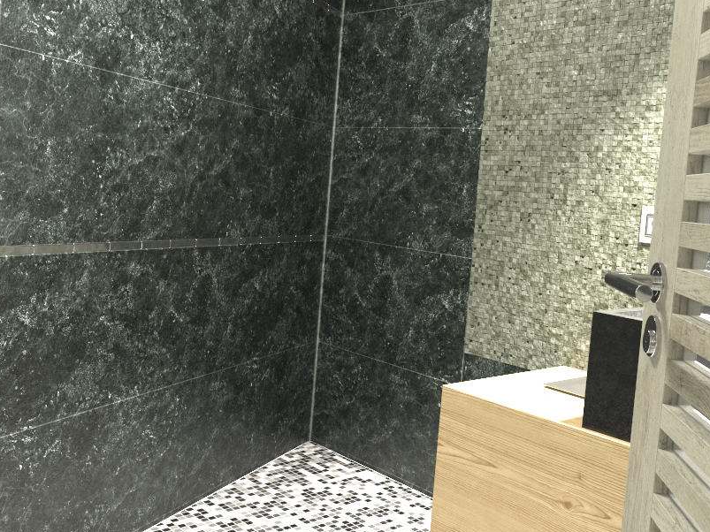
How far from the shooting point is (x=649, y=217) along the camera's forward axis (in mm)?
2536

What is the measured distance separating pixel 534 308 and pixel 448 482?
0.84 m

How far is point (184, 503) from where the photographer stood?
324cm

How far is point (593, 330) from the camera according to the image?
202 centimetres

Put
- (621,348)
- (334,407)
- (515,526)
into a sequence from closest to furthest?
1. (621,348)
2. (515,526)
3. (334,407)

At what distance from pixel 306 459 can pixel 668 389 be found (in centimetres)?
299

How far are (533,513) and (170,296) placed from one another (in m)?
1.57

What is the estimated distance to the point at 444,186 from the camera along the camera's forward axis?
3.36 meters

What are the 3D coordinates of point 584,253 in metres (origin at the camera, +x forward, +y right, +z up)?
(2.77, 0.84, 0.05)

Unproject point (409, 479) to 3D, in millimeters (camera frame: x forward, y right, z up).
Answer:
(3534, 250, -967)

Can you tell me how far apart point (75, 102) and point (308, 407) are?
209cm

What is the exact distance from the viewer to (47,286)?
250 cm

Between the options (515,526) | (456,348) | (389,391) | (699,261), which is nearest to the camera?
(699,261)

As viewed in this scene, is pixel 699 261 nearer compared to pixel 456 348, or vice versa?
pixel 699 261

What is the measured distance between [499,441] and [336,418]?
180cm

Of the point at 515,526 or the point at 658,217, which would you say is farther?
the point at 515,526

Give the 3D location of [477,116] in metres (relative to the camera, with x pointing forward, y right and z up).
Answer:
(3.20, 0.51, 0.63)

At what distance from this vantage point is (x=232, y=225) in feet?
10.8

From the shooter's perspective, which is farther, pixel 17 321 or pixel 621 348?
pixel 17 321

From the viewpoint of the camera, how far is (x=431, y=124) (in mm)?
3424

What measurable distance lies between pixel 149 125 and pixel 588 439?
181 centimetres

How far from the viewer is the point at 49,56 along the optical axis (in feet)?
7.89

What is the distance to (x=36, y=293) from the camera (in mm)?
2472
